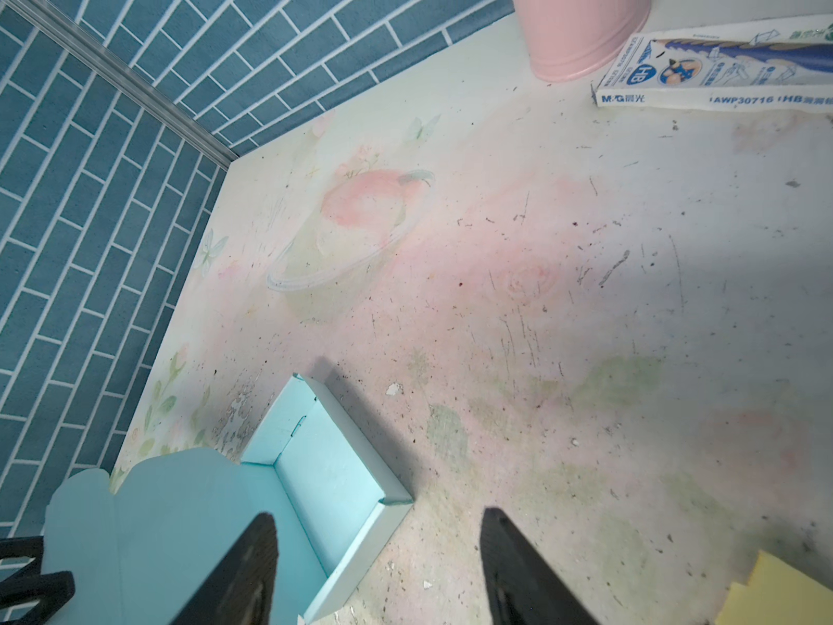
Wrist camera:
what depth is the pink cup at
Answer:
11.0 inches
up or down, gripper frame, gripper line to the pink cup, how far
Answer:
up: 6.2 inches
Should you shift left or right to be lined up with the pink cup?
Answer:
right
